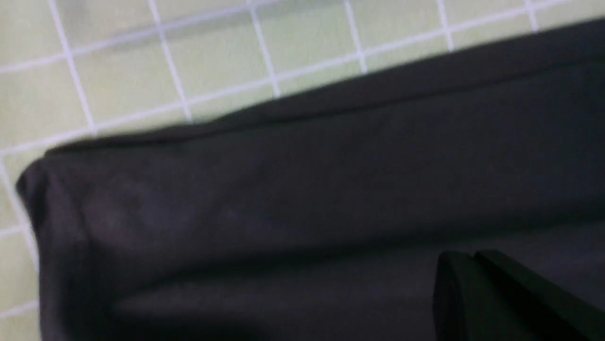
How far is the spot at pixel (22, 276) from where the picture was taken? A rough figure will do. Depth: 20 cm.
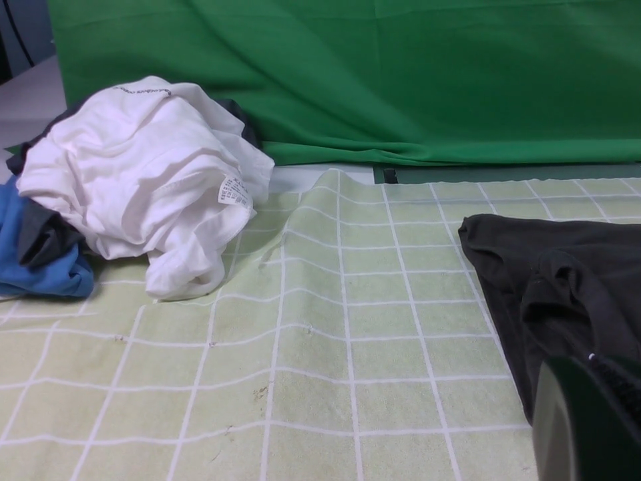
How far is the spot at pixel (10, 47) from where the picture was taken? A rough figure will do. Depth: 132 cm.
